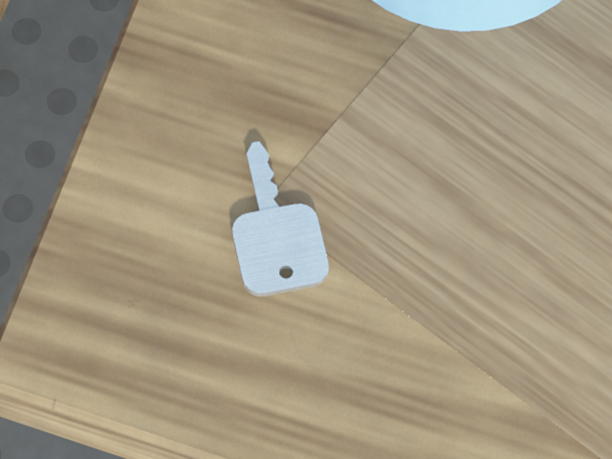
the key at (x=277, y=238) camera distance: 675 mm
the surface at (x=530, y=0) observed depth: 694 mm
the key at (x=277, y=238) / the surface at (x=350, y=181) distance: 29 mm
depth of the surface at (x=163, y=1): 705 mm
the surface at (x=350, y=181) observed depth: 686 mm
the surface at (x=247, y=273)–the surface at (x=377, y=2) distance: 96 mm
